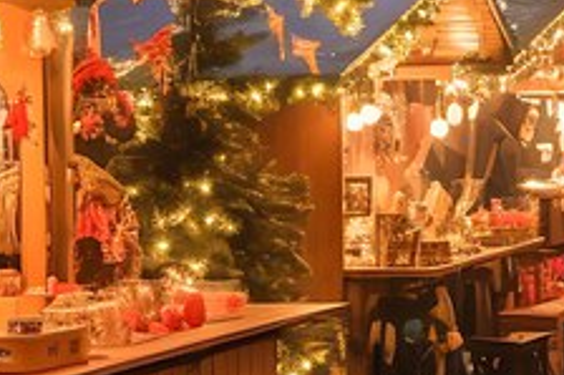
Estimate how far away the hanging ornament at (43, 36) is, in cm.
873.4
